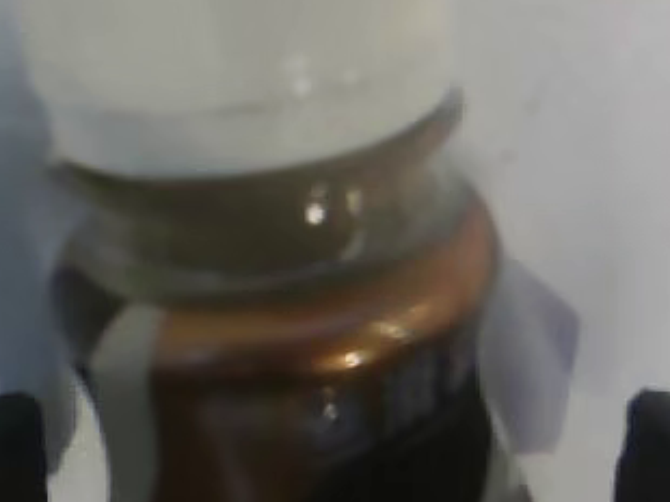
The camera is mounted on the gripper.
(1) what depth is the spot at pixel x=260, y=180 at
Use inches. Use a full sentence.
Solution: The range from the camera to the spot at pixel x=260, y=180 is 2.7 in.
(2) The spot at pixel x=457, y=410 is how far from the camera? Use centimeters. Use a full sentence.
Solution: The distance from the camera to the spot at pixel x=457, y=410 is 7.9 cm.
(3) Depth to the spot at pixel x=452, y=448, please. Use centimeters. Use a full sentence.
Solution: Seen from the camera, the spot at pixel x=452, y=448 lies at a depth of 8.0 cm.
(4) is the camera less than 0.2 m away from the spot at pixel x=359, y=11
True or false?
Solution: True
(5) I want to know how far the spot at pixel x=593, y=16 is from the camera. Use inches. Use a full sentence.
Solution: The spot at pixel x=593, y=16 lies at roughly 4.3 in from the camera.
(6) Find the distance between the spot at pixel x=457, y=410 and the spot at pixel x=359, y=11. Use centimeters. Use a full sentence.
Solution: The vector from the spot at pixel x=457, y=410 to the spot at pixel x=359, y=11 has a length of 4.4 cm.
